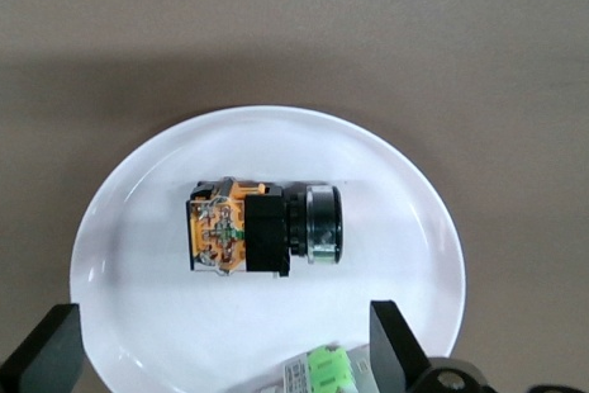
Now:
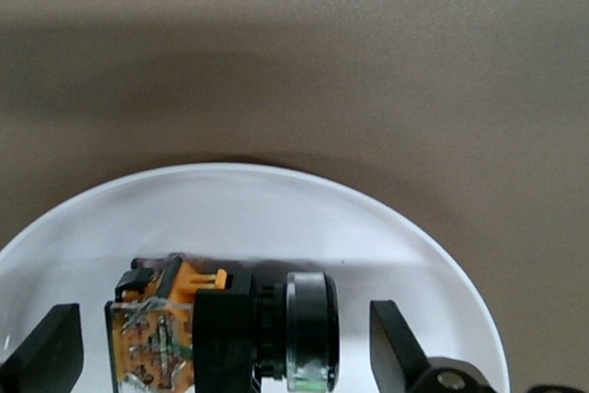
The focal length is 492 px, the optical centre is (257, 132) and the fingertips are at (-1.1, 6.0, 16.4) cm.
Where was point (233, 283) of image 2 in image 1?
[270, 190]
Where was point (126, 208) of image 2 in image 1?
[191, 145]
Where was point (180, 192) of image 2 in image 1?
[230, 131]
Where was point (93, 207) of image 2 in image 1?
[168, 144]
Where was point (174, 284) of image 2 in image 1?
[230, 191]
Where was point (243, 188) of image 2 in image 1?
[274, 127]
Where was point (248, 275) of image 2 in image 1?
[280, 189]
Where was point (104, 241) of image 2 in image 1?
[178, 168]
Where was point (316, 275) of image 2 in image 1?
[327, 188]
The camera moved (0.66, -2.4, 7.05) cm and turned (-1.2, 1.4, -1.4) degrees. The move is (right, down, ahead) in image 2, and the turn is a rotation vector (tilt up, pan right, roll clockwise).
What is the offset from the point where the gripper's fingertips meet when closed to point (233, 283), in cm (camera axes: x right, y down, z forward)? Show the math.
In image 1: (270, 190)
Lens distortion: small
Without the rotation = (270, 190) rotated by (1.2, -1.4, 1.4) degrees = (257, 180)
Shift in y = 180 - 283 = -103 px
Pixels from centre = 180 - 132 = 48 px
Depth = (focal length * move down - pixels from centre * move ahead) / shift = (492 * (-2.4) - 48 * 7.05) / (-103) = (-1180.8 - 338.4) / (-103) = -1519.2 / (-103) = 14.7 cm
Right of the camera = (x - centre x) * depth / focal length = (233 - 257) * 14.7 / 492 = -0.7 cm
Down from the camera = (y - centre y) * depth / focal length = (283 - 132) * 14.7 / 492 = 4.5 cm
Offset = (right, down, depth) - fingertips = (-0.7, 4.5, 14.7) - (-1.1, 6.0, 16.4) = (0.4, -1.5, -1.7) cm
If I closed now, would that point be between the fingertips? maybe
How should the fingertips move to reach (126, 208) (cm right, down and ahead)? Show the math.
In image 1: (191, 145)
Lens distortion: small
Without the rotation = (191, 145) rotated by (1.2, -1.4, 1.4) degrees = (179, 133)
Shift in y = 133 - 208 = -75 px
Pixels from centre = 133 - 132 = 1 px
Depth = (focal length * move down - pixels from centre * move ahead) / shift = (492 * (-2.4) - 1 * 7.05) / (-75) = (-1180.8 - 7.05) / (-75) = -1187.85 / (-75) = 15.8 cm
Right of the camera = (x - centre x) * depth / focal length = (126 - 257) * 15.8 / 492 = -4.2 cm
Down from the camera = (y - centre y) * depth / focal length = (208 - 132) * 15.8 / 492 = 2.4 cm
Offset = (right, down, depth) - fingertips = (-4.2, 2.4, 15.8) - (-1.1, 6.0, 16.4) = (-3.1, -3.6, -0.6) cm
If I closed now, would that point be between the fingertips? no
